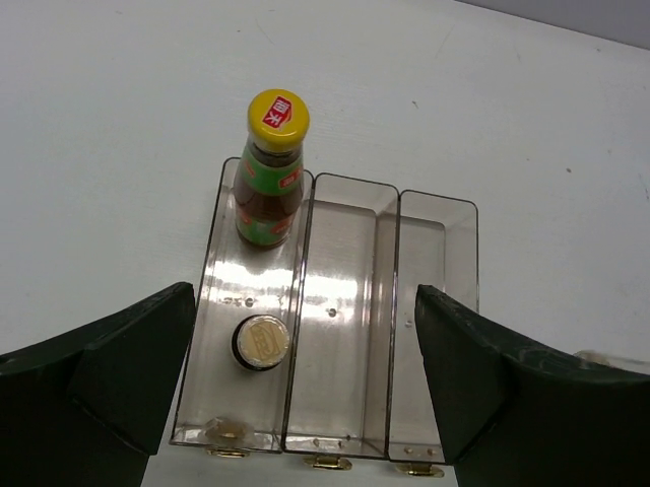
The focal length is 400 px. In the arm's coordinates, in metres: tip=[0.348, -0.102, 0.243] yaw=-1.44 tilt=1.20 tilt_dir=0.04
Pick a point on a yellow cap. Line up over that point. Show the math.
Yellow cap: pixel (278, 116)
Going straight down, the gripper lands at: (277, 318)
Error right in the picture ≈ -0.008 m
Error up in the picture ≈ 0.099 m
Picture right, in the arm's axes = (cos(yaw), sin(yaw)) = (cos(-1.44), sin(-1.44)) = (0.130, -0.991)
Picture up, in the arm's axes = (-sin(yaw), cos(yaw)) = (0.991, 0.130)
Move = error right × picture right + error up × picture up = -0.008 × (0.130, -0.991) + 0.099 × (0.991, 0.130) = (0.097, 0.021) m
Target = tip + move = (0.348, -0.102) + (0.097, 0.021) = (0.445, -0.081) m
Length of the move = √(0.097² + 0.021²) = 0.099 m
Lined up before moving (within 0.02 m)? 0.099 ≥ 0.02, so no
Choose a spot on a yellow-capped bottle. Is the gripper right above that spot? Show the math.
Yellow-capped bottle: pixel (269, 172)
Going straight down, the gripper lands at: (277, 318)
Error right in the picture ≈ -0.009 m
Error up in the picture ≈ 0.087 m
Picture right, in the arm's axes = (cos(yaw), sin(yaw)) = (cos(-1.44), sin(-1.44)) = (0.130, -0.991)
Picture up, in the arm's axes = (-sin(yaw), cos(yaw)) = (0.991, 0.130)
Move = error right × picture right + error up × picture up = -0.009 × (0.130, -0.991) + 0.087 × (0.991, 0.130) = (0.085, 0.020) m
Target = tip + move = (0.348, -0.102) + (0.085, 0.020) = (0.433, -0.082) m
Length of the move = √(0.085² + 0.020²) = 0.087 m
Lined up (within 0.02 m)? 0.087 ≥ 0.02, so no
